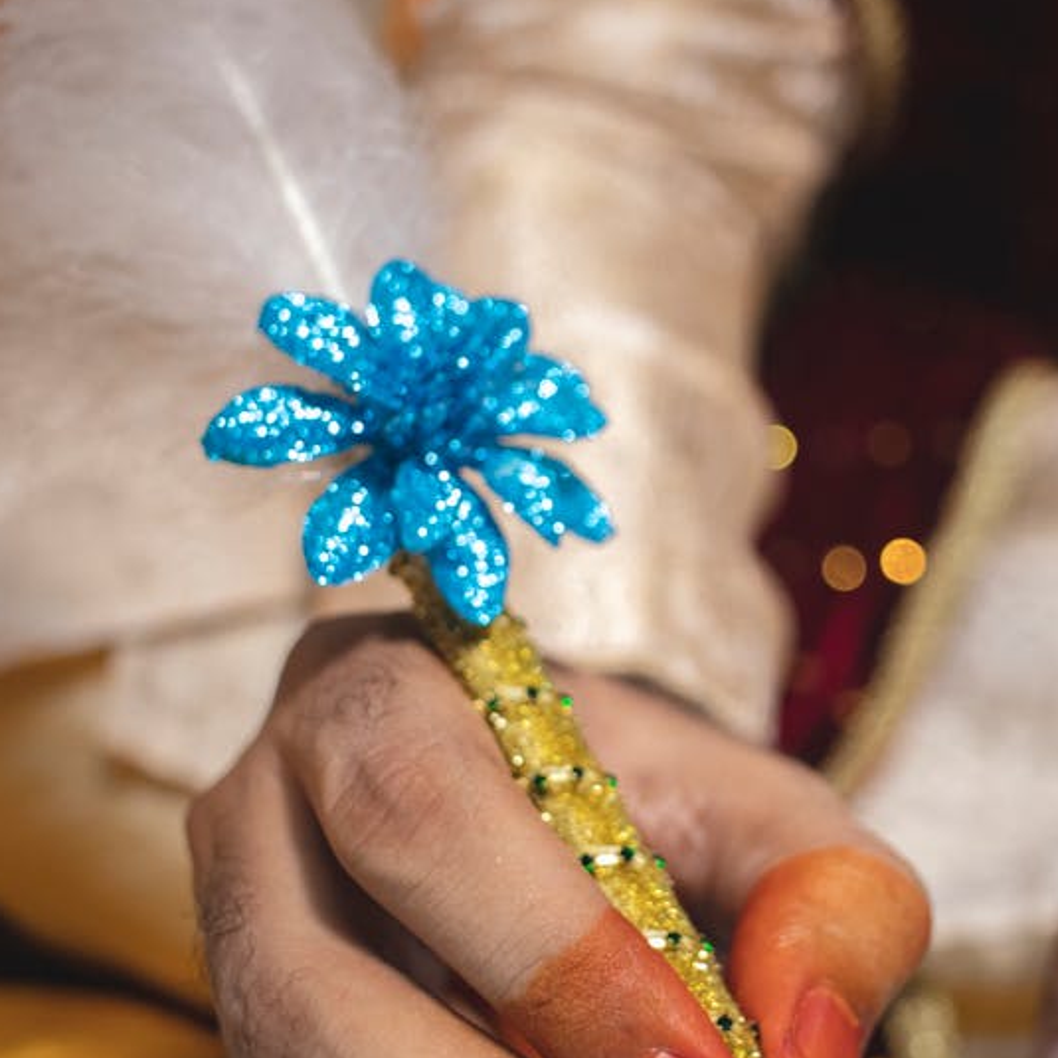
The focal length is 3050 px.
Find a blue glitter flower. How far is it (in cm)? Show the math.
Pixel: (418, 430)
Edge pixels: (262, 329), (610, 529)
Apparent size = √((610 − 262)² + (529 − 329)²) = 401 px
True size ≈ 5.2 cm
Depth = focal length × true size ÷ apparent size = 3050 × 5.2 ÷ 401 = 39.6 cm
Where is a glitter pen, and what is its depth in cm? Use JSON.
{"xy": [453, 572], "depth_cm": 39.0}
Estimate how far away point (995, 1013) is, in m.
0.532
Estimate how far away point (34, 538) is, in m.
0.509
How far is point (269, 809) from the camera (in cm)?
40.1
